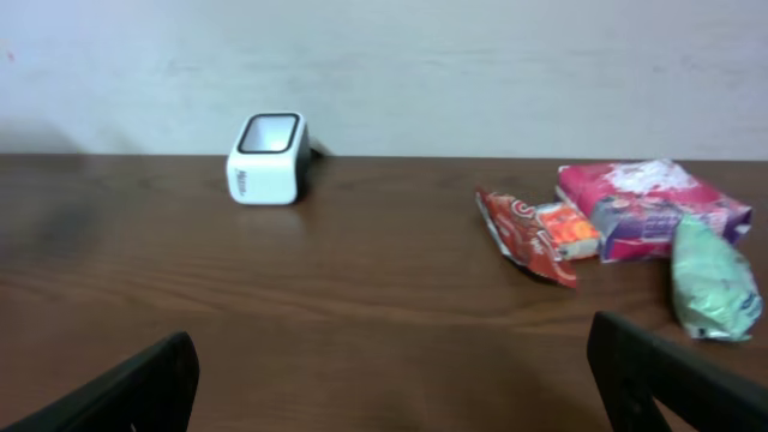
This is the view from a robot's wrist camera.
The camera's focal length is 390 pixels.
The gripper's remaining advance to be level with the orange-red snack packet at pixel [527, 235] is 251 millimetres.
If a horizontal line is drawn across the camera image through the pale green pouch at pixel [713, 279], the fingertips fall below it.
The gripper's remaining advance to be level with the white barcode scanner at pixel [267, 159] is 378 millimetres.
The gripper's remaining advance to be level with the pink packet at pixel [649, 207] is 257 millimetres.
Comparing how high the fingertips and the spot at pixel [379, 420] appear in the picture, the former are higher.
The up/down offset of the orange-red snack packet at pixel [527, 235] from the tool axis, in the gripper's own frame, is 98 millimetres down.
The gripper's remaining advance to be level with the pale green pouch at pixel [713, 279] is 168 millimetres.
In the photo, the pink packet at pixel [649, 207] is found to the right of the gripper.
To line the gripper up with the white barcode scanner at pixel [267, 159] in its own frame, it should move 138 millimetres left and 62 millimetres down.
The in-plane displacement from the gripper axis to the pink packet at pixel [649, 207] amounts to 247 millimetres right and 70 millimetres down.
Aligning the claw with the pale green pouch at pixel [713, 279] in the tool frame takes 243 millimetres right and 89 millimetres down.
